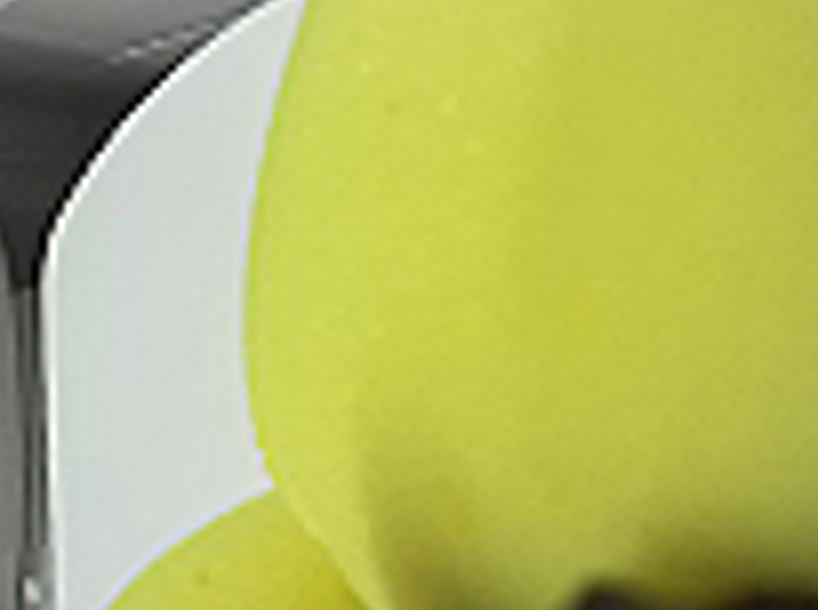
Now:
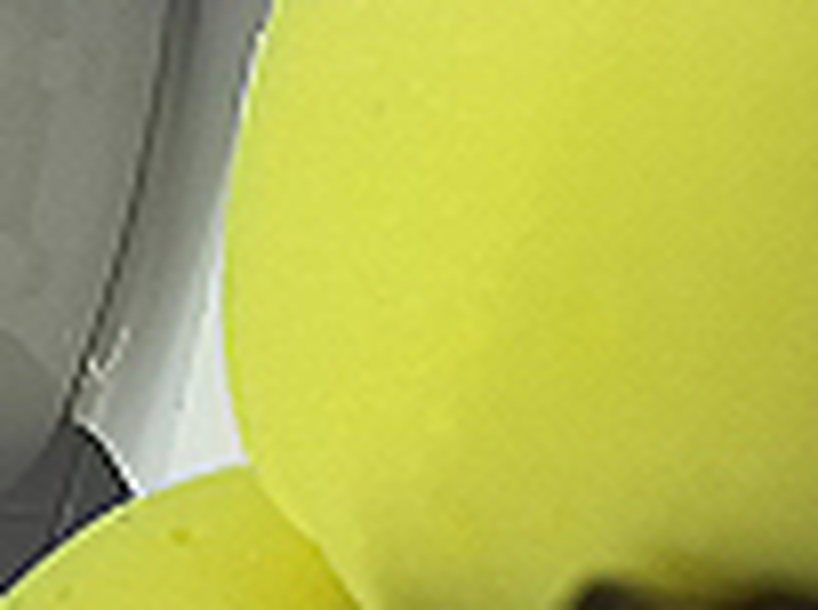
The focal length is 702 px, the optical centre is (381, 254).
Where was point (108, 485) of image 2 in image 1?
out of view
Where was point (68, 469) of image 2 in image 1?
out of view
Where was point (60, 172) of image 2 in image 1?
out of view
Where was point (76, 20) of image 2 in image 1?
out of view
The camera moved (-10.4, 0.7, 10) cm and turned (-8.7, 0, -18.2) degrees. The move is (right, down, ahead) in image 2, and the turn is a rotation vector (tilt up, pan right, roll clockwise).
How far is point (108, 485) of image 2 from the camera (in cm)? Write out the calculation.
Match in image 1: out of view, so can't triangulate
Estimated depth ≈ 61.6 cm
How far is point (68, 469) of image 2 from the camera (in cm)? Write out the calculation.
Match in image 1: out of view, so can't triangulate
Estimated depth ≈ 58.0 cm
